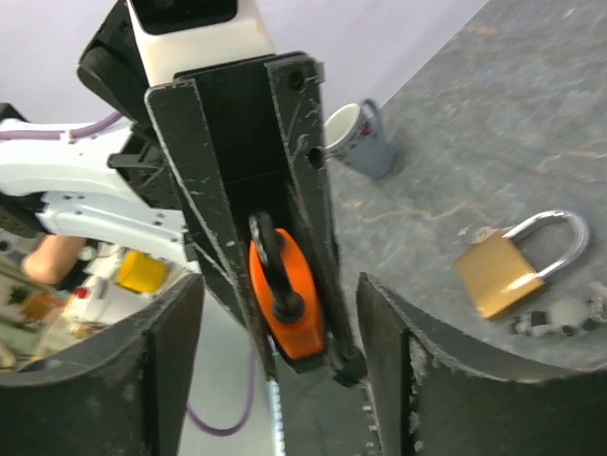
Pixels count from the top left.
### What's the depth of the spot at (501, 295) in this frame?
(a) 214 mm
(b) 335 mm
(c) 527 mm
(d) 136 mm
(b) 335 mm

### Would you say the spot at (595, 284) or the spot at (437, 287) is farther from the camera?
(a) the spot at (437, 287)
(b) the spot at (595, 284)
(a) the spot at (437, 287)

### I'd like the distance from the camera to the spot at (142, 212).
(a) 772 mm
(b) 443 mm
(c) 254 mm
(b) 443 mm

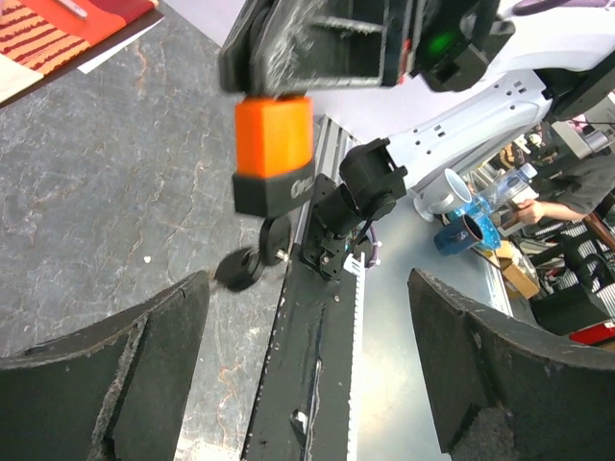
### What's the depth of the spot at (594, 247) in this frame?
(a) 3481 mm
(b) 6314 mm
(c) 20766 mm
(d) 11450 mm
(a) 3481 mm

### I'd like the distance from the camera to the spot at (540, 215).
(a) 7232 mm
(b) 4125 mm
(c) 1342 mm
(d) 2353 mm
(c) 1342 mm

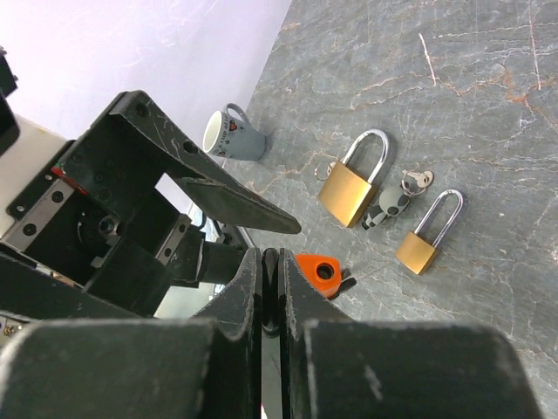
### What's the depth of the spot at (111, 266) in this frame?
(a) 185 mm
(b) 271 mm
(a) 185 mm

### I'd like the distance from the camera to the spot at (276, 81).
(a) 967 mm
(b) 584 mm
(b) 584 mm

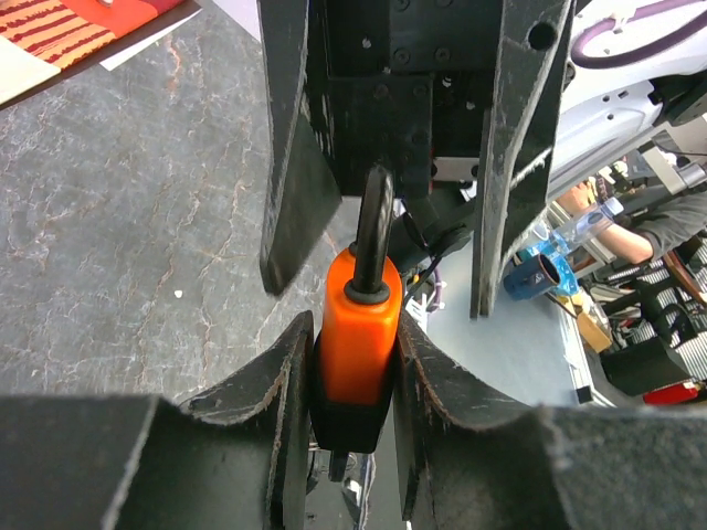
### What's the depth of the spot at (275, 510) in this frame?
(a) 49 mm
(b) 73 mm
(b) 73 mm

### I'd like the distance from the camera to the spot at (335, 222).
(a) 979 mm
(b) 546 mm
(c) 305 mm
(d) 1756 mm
(b) 546 mm

